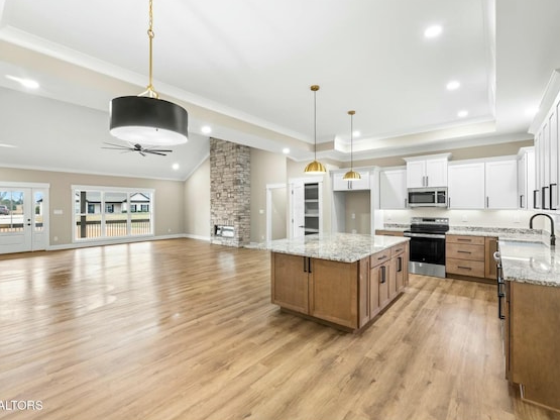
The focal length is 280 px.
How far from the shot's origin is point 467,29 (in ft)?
8.57

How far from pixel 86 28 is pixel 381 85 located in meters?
3.46

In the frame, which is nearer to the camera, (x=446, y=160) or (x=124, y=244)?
(x=446, y=160)

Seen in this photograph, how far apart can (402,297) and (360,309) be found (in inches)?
64.7

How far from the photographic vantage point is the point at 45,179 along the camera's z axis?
8686 millimetres

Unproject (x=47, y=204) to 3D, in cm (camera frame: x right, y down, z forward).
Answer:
(-748, -17, 873)

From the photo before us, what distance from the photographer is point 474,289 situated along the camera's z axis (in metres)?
4.61

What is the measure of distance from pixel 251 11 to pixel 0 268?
25.6 feet

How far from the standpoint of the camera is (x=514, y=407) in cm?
192

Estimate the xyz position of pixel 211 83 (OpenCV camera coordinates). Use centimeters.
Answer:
(-92, -170, 368)

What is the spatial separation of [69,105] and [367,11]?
737 cm

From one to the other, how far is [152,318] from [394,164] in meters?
5.75

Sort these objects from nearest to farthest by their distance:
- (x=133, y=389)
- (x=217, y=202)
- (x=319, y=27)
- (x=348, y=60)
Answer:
(x=133, y=389)
(x=319, y=27)
(x=348, y=60)
(x=217, y=202)

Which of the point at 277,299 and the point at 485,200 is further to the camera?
the point at 485,200

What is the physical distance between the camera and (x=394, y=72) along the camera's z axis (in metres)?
3.45

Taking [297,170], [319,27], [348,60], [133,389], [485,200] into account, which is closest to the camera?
[133,389]

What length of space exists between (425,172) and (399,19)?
387 cm

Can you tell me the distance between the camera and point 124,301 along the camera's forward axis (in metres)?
3.99

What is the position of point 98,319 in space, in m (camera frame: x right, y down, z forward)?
(-2.24, 1.35, 3.35)

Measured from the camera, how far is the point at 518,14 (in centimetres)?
191

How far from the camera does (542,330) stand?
1927mm

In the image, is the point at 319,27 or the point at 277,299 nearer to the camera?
the point at 319,27
